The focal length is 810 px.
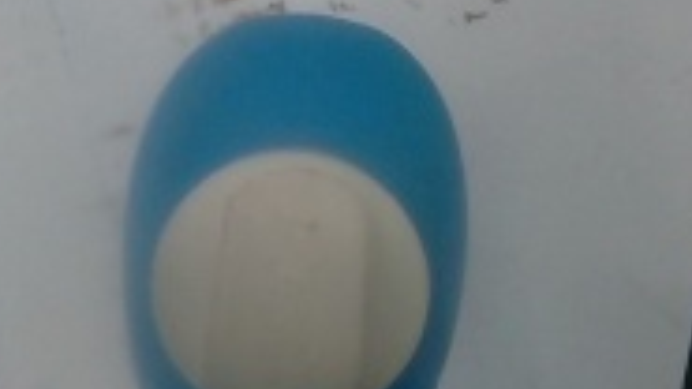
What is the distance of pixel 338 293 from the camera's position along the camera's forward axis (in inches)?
3.33

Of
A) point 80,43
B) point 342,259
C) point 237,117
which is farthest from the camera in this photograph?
point 80,43

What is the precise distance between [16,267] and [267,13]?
12.0cm

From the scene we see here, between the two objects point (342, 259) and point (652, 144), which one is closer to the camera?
point (342, 259)

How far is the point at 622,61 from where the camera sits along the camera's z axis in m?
0.270

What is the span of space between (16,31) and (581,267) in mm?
201

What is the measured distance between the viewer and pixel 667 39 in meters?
0.270

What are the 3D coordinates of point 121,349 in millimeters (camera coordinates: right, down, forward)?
(-77, 53, 271)

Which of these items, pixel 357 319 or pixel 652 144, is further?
pixel 652 144

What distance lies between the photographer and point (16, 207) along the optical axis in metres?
0.262

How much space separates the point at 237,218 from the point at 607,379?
0.752 feet

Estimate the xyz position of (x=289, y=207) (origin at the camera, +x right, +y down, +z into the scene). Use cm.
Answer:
(-0.6, 0.1, 8.2)

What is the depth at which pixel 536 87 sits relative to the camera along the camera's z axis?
0.883ft

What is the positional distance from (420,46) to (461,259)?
0.229 feet

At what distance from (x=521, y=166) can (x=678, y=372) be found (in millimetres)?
88

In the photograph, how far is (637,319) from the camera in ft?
0.919

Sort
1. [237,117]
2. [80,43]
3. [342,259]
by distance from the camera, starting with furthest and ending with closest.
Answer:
[80,43] > [237,117] > [342,259]

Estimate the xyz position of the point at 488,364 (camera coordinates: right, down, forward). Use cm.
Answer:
(4.7, 5.7, 27.9)

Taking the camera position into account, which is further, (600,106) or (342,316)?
(600,106)

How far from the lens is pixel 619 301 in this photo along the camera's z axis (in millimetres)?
279

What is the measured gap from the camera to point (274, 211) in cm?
8.2

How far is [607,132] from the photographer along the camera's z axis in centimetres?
27.2

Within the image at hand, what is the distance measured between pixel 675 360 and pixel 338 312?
0.753 feet
